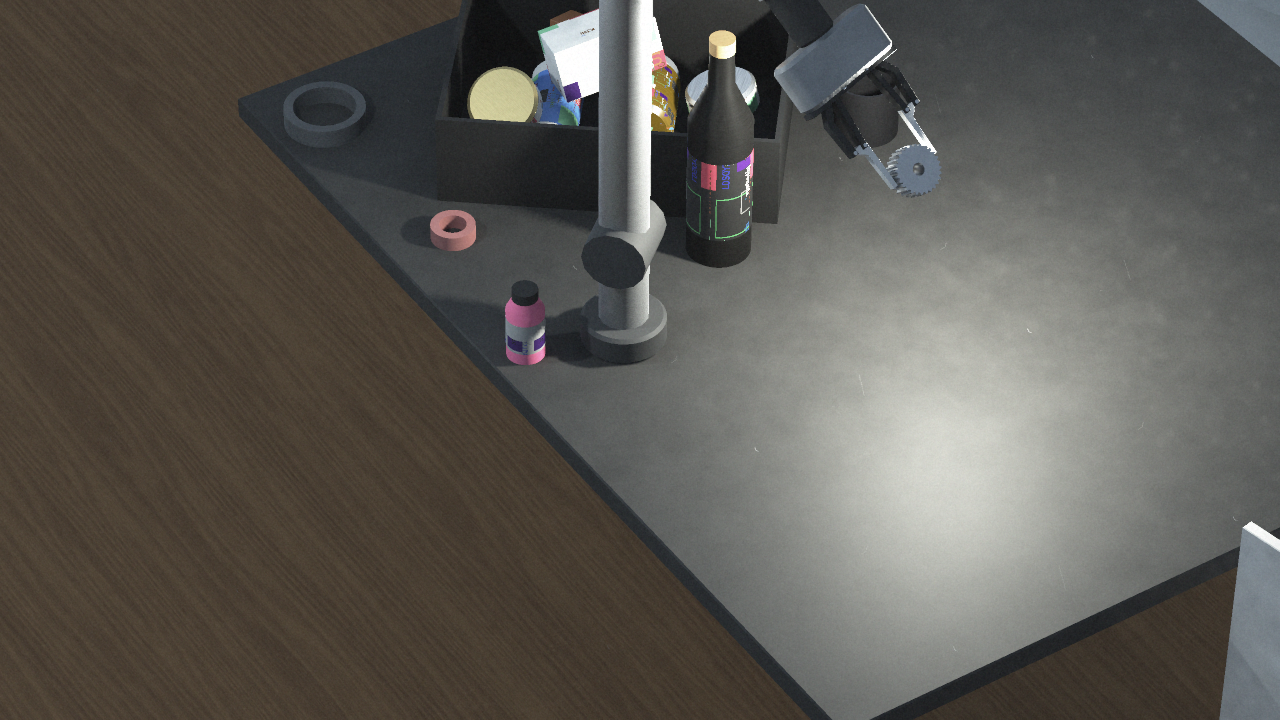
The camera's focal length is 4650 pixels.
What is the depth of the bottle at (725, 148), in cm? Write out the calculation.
Actual span ≈ 7.5 cm
Edge pixels: (687, 148), (753, 149)
Span in pixels = √((753 - 687)² + (149 - 148)²) = 66 px
Depth = focal length · actual span / span in pixels = 4650 · 7.5 / 66 = 528.4 cm
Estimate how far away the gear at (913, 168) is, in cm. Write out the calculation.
Actual span ≈ 5.5 cm
Edge pixels: (906, 146), (923, 194)
Span in pixels = √((923 - 906)² + (194 - 146)²) = 51 px
Depth = focal length · actual span / span in pixels = 4650 · 5.5 / 51 = 501.5 cm
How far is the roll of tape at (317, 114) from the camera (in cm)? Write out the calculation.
Actual span ≈ 9.6 cm
Edge pixels: (284, 116), (365, 112)
Span in pixels = √((365 - 284)² + (116 - 112)²) = 81 px
Depth = focal length · actual span / span in pixels = 4650 · 9.6 / 81 = 551.1 cm
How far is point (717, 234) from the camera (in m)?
5.333
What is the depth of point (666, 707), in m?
6.161
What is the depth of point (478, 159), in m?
5.411
